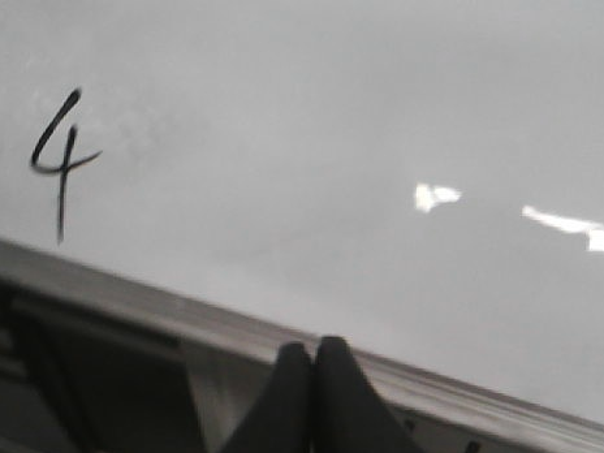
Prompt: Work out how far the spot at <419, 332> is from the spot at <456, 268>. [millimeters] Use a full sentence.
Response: A straight line from the spot at <419, 332> to the spot at <456, 268> would be 32mm long.

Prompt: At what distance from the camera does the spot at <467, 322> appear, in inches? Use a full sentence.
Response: The range from the camera to the spot at <467, 322> is 10.5in.

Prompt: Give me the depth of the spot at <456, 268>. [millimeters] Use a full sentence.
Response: From where the picture was taken, the spot at <456, 268> is about 266mm away.

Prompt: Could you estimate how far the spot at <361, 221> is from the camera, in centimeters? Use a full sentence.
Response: The camera sees the spot at <361, 221> at a depth of 27.5cm.

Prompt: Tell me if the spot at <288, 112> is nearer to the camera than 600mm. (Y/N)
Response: Y.

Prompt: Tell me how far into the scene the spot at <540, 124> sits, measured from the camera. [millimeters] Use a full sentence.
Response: Seen from the camera, the spot at <540, 124> lies at a depth of 249mm.

